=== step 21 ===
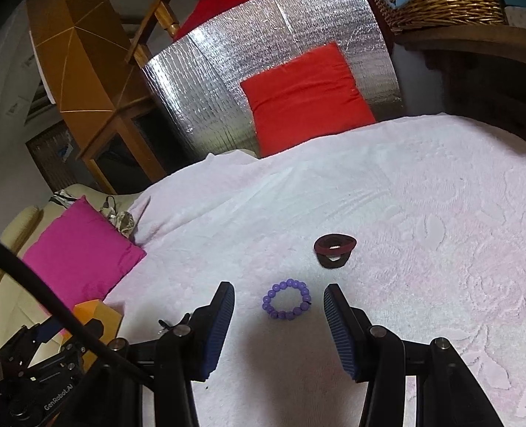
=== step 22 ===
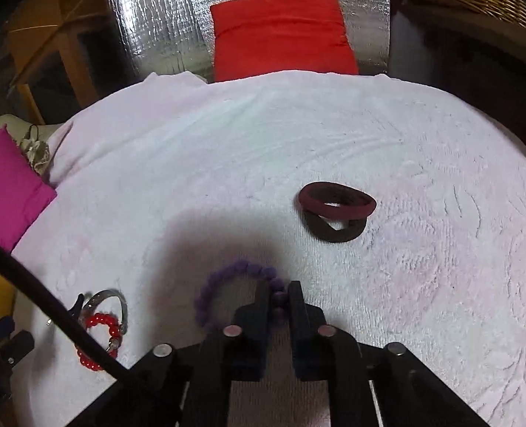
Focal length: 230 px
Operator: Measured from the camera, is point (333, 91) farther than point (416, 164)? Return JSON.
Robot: {"answer": true}
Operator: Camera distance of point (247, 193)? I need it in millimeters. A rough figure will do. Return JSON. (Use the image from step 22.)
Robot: {"answer_mm": 186}
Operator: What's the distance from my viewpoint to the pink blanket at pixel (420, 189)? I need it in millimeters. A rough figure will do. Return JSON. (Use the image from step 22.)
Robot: {"answer_mm": 160}
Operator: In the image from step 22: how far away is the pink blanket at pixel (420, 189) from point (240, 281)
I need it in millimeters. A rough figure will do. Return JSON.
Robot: {"answer_mm": 163}
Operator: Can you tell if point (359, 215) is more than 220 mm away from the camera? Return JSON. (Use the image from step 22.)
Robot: {"answer": false}
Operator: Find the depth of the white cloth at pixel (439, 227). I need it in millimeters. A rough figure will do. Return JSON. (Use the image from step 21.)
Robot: {"answer_mm": 215}
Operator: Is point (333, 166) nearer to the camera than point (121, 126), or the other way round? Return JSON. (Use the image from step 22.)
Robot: {"answer": "point (333, 166)"}
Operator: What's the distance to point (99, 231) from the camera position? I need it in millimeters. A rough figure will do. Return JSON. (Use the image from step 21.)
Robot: {"answer_mm": 559}
